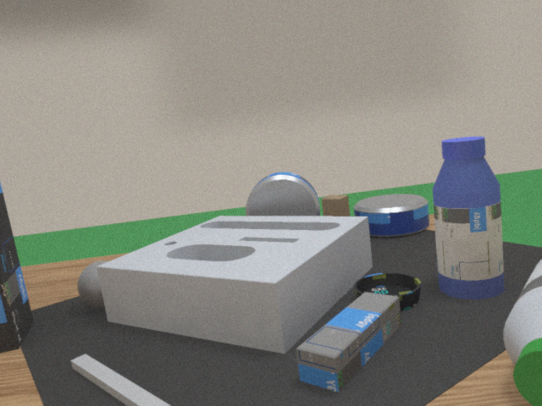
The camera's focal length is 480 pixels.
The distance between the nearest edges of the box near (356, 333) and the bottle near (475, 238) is 6.1 cm.
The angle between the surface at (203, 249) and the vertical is 2°.
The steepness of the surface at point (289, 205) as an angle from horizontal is 90°.
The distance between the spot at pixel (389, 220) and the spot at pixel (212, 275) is 25.8 cm.
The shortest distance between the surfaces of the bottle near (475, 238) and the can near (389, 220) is 12.9 cm.
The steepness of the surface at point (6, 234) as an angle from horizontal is 90°.
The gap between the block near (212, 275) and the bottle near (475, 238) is 6.8 cm.
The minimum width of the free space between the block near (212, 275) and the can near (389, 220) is 8.5 cm.
